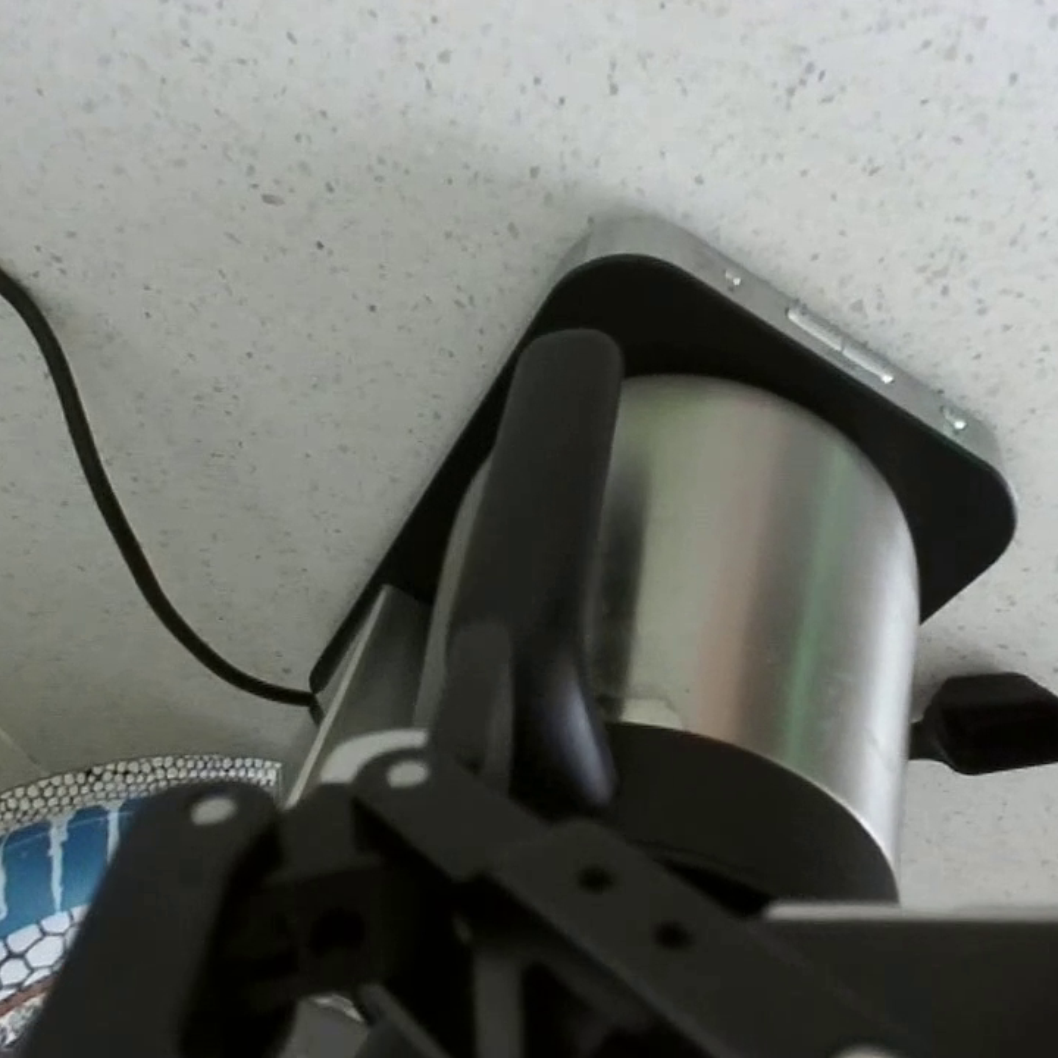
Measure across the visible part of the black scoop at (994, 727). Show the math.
True size: about 4.1 cm
Opposite edges: (991, 673), (997, 772)
Size in the image = sqrt((997 - 991)^2 + (772 - 673)^2) = 99 px
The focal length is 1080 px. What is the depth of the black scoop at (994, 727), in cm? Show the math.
Distance = focal length * true size / size in the image = 1080 * 4.1 / 99 = 44.7 cm
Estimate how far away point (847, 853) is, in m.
0.233
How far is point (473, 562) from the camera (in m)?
0.223
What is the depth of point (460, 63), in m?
0.323
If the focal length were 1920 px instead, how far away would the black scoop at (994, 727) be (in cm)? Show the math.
Distance = focal length * true size / size in the image = 1920 * 4.1 / 99 = 79.5 cm
